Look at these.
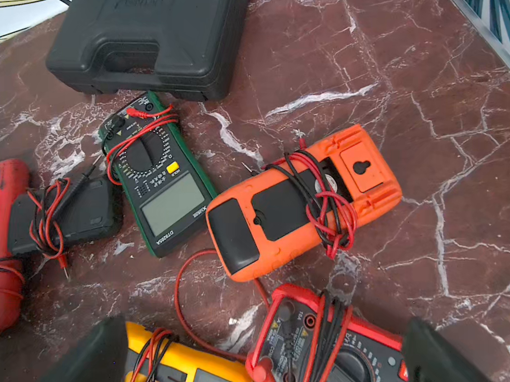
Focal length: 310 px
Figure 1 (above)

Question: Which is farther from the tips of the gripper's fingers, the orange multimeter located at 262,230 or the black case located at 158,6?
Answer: The black case.

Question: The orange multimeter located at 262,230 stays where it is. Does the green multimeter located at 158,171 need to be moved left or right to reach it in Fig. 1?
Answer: Right.

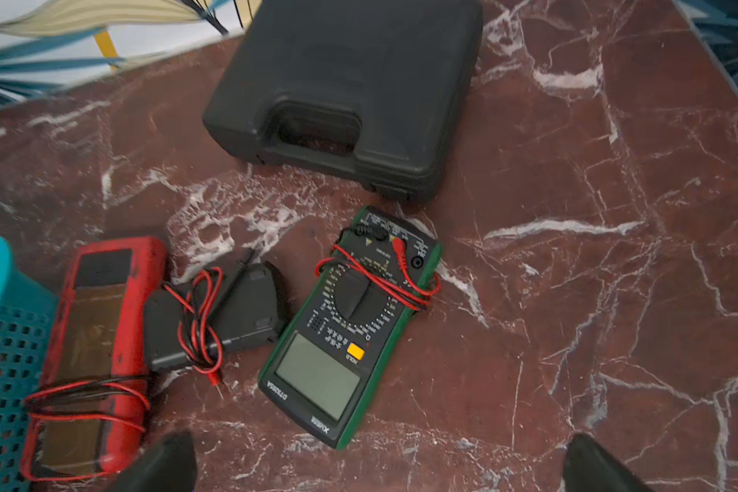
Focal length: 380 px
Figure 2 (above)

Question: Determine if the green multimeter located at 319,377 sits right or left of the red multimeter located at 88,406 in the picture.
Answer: Right.

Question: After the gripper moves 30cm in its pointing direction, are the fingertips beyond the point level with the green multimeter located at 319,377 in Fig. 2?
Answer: Yes.

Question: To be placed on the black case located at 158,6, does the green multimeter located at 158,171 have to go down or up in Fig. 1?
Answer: Up.

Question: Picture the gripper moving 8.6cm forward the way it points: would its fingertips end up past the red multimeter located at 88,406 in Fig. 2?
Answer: No.

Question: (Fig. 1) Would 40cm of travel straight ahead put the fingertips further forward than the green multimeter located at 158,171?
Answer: Yes.

